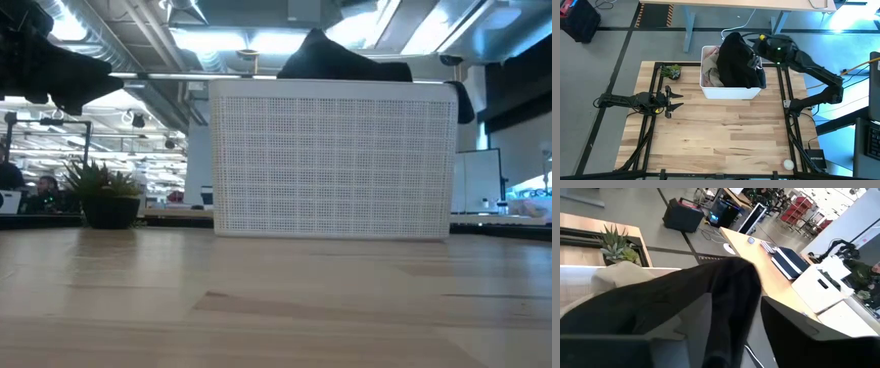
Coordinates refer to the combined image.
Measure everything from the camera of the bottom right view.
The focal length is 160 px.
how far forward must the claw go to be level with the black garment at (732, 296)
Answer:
Roughly 9.4 cm.
